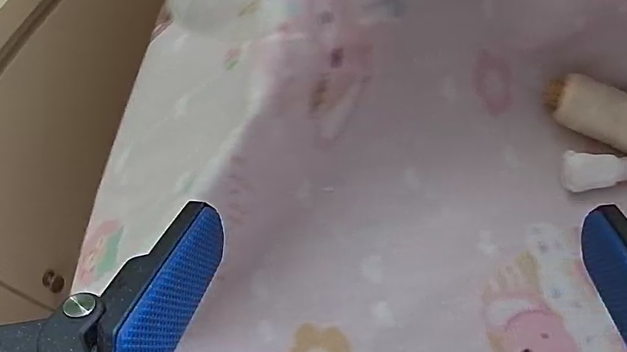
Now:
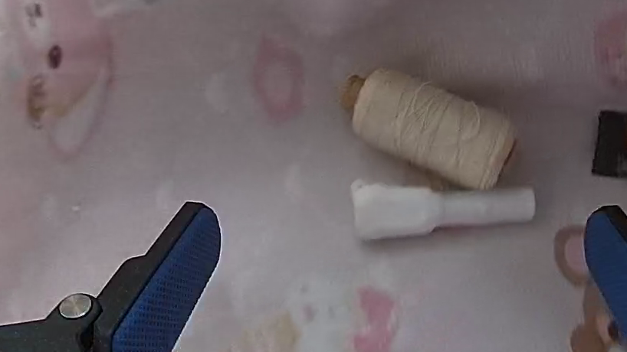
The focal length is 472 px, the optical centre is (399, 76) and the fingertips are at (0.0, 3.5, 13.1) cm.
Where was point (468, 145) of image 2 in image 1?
out of view
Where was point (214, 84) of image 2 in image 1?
[447, 83]
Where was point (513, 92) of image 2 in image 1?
out of view
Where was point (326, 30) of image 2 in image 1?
[529, 45]
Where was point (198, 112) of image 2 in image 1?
[435, 106]
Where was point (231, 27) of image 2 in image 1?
[457, 40]
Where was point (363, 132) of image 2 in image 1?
[563, 118]
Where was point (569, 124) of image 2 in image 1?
out of view
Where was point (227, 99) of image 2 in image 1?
[456, 95]
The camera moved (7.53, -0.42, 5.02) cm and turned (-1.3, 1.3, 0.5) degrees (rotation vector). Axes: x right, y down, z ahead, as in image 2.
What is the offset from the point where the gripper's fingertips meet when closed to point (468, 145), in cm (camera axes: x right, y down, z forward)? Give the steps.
In image 1: out of view, so can't triangulate
Depth ≈ 12.9 cm
Right of the camera = (x − centre x) × depth ÷ focal length = (468 − 399) × 12.9 ÷ 472 = 1.9 cm
Down from the camera = (y − centre y) × depth ÷ focal length = (145 − 76) × 12.9 ÷ 472 = 1.9 cm
Offset = (right, down, depth) − fingertips = (1.9, 1.9, 12.9) − (0.0, 3.5, 13.1) = (1.9, -1.6, -0.2) cm
Would the fingertips close on that exact spot? maybe
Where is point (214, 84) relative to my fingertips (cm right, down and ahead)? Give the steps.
In image 1: (447, 83)
Lens distortion: small
Without the rotation = (447, 83) rotated by (1.3, -1.3, -0.5) degrees = (436, 72)
Disparity in x = 436 − 214 = 222 px
Pixels from centre = 436 − 399 = 37 px
Depth = (focal length × move right − pixels from centre × move ahead) ÷ disparity = (472 × 7.53 − 37 × 5.02) ÷ 222 = (3554.16 − 185.74) ÷ 222 = 3368.42 ÷ 222 = 15.2 cm
Right of the camera ≈ -6.3 cm
Down from the camera ≈ 0.3 cm
Offset = (right, down, depth) − fingertips = (-6.3, 0.3, 15.2) − (0.0, 3.5, 13.1) = (-6.3, -3.2, 2.1) cm
Would the fingertips close on that exact spot? no
